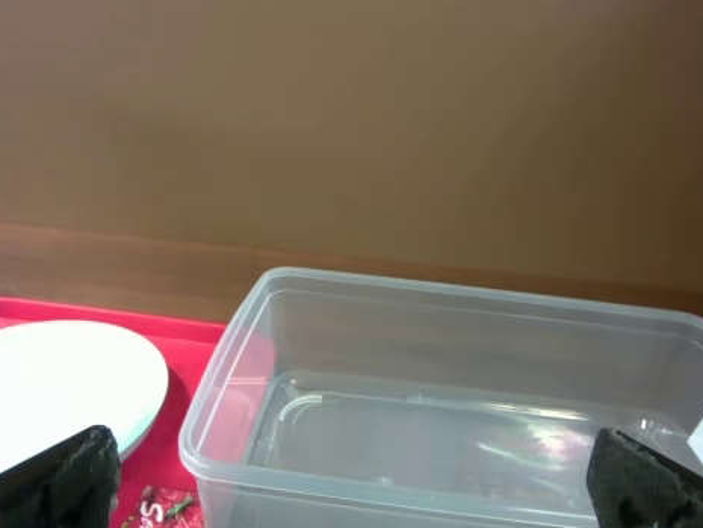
Is the pixel column number of the small red printed snack wrapper at (165, 522) higher than that of the image's centre column?
Answer:
no
Would tapping the plate at (14, 388) from the right move it closer to the middle of the image?
Answer:
no
Which side should I shove the plate at (14, 388) from, right or left, so it slides out of the frame across the closer side edge?
Answer:
right
